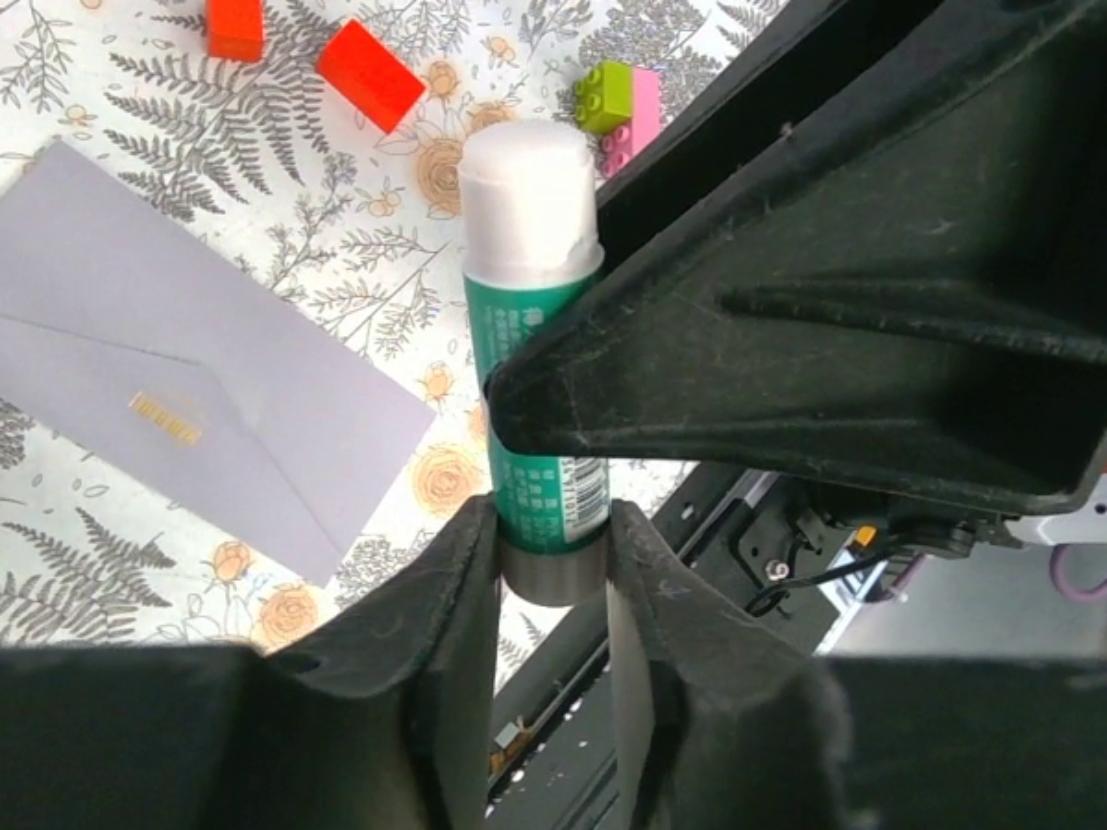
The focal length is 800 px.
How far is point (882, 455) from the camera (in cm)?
10.9
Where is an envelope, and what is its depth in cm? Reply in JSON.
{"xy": [80, 305], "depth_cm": 36.2}
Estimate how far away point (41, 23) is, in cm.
36.3
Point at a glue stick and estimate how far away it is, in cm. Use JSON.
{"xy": [525, 167], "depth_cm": 9.7}
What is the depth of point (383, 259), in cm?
43.0
